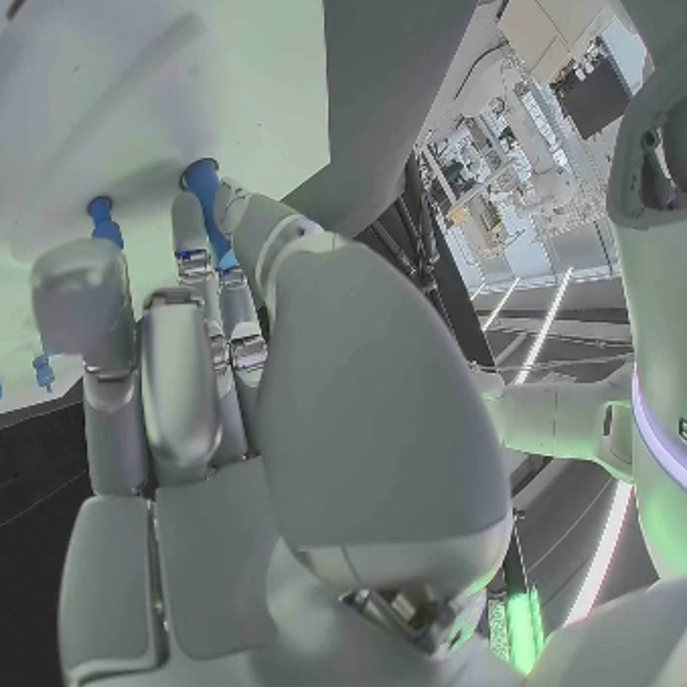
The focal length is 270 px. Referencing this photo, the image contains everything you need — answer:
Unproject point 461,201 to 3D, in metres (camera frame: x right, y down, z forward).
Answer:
(1.409, -1.257, 2.873)

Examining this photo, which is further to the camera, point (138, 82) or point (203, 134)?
point (203, 134)

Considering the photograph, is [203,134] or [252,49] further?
[203,134]

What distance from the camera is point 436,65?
0.18 m

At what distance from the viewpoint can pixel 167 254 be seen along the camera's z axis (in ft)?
0.52

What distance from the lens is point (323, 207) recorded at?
0.31 metres

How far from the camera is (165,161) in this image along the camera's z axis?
0.09m

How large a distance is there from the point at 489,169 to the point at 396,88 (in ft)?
11.33

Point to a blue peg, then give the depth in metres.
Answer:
(201,183), 0.106 metres

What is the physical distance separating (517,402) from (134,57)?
51.5cm

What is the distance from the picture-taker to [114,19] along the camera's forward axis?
33 millimetres

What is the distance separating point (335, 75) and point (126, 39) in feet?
0.38

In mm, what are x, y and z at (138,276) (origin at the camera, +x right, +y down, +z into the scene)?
(-143, -34, 153)

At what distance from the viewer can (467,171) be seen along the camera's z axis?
2937mm

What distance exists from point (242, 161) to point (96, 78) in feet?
0.31

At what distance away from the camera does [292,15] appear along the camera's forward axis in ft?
0.24

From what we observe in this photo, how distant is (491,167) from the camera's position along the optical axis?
108.42 inches
